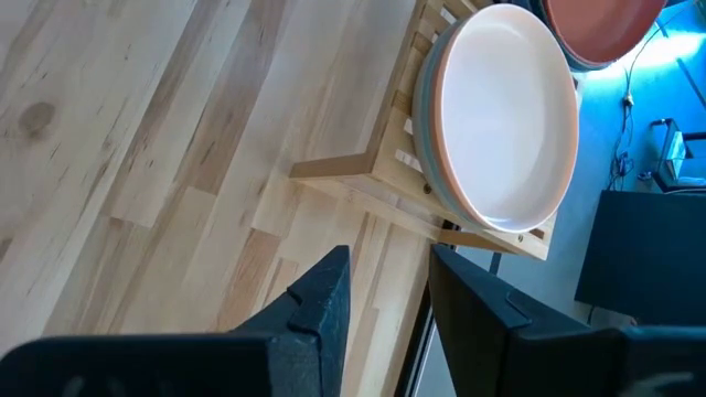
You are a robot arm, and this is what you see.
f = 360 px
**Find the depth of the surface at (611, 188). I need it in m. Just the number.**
2.670

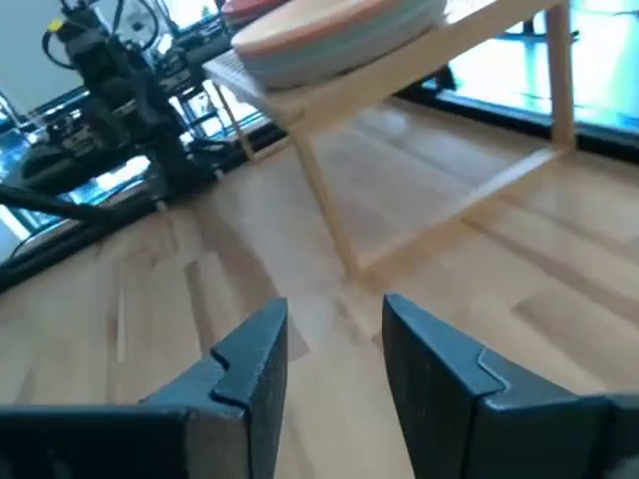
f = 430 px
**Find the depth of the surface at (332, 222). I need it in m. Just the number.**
0.364

